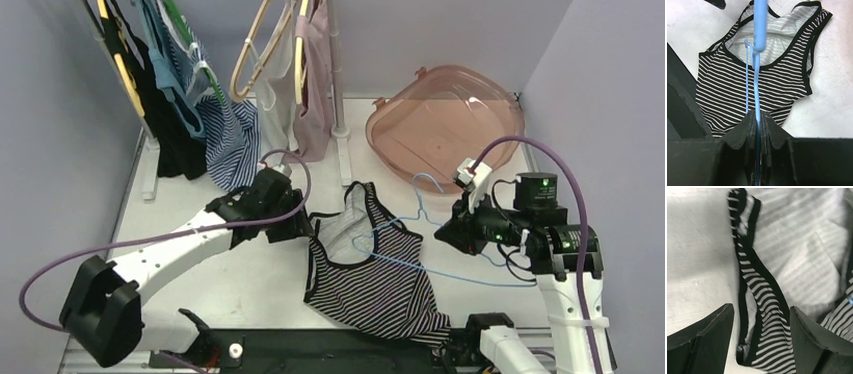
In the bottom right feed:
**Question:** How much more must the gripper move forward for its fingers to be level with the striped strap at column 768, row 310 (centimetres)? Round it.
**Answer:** about 4 centimetres

